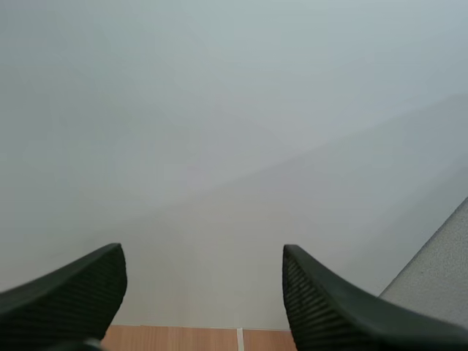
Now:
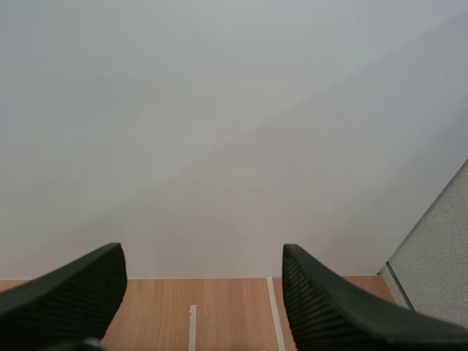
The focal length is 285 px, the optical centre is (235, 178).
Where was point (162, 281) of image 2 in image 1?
[122, 325]
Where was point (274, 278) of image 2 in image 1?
[245, 329]
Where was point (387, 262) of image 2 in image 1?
hidden
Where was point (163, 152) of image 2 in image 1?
[153, 184]
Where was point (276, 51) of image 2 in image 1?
[287, 101]
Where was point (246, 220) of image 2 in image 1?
[226, 264]
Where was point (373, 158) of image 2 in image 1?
[360, 214]
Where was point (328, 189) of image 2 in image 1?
[314, 239]
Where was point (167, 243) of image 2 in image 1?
[136, 282]
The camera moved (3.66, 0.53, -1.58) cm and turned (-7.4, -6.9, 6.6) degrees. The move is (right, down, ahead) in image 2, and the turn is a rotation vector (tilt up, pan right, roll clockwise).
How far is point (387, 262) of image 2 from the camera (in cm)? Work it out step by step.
Match in image 1: hidden, so can't triangulate
Depth ≈ 63.1 cm
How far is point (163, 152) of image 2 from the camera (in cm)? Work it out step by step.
Match in image 1: (153, 184)
Lens distortion: small
With the camera's turn undone = (153, 184) rotated by (7.4, 6.9, -6.6) degrees = (188, 155)
Disparity in x = 188 - 163 = 25 px
Pixels from centre = 188 - 235 = -47 px
Depth = (focal length × move right - pixels from centre × move ahead) / disparity = (285 × 3.66 - (-47) × (-1.58)) / 25 = (1043.1 - 74.26) / 25 = 968.84 / 25 = 38.8 cm
